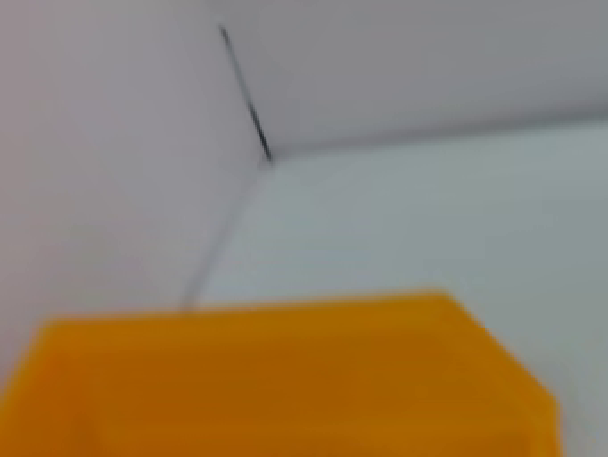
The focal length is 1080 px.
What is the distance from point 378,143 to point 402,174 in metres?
0.044

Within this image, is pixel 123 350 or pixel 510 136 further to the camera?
pixel 510 136

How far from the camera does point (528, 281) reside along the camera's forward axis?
602mm

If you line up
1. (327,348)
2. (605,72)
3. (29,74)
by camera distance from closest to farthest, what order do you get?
(327,348) → (29,74) → (605,72)

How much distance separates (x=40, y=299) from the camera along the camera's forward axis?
54.8 cm

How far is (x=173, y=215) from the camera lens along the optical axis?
671 mm

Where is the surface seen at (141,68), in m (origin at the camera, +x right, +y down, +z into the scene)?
(-0.094, -0.093, 0.650)

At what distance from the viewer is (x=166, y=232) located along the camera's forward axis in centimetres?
66.1

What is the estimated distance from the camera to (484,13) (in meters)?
0.696

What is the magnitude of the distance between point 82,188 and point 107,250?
3.9 cm

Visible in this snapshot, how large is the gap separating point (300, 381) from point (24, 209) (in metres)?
0.179

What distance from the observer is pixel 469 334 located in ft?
1.364

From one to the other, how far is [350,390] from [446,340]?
0.052m

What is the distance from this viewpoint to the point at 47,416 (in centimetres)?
46.1

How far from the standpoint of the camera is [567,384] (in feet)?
1.725

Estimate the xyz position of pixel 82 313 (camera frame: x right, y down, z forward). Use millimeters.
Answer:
(-117, 45, 580)

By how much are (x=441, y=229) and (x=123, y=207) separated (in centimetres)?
19.2

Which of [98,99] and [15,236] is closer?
[15,236]

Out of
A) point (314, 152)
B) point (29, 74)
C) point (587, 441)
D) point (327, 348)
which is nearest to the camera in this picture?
point (327, 348)

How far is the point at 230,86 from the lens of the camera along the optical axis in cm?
75.2

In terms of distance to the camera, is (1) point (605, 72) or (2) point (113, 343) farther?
(1) point (605, 72)

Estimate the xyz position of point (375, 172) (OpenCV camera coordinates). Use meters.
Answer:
(0.049, -0.039, 0.749)

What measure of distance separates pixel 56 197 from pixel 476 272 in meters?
0.236
